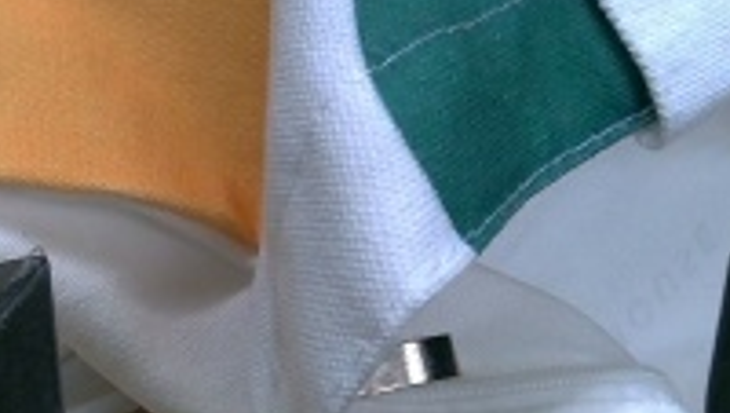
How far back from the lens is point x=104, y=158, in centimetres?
14
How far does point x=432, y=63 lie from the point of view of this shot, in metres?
0.10
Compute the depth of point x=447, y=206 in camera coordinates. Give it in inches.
4
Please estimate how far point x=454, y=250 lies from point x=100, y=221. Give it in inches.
3
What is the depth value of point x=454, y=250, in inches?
4
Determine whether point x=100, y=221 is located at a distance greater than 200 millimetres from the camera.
no
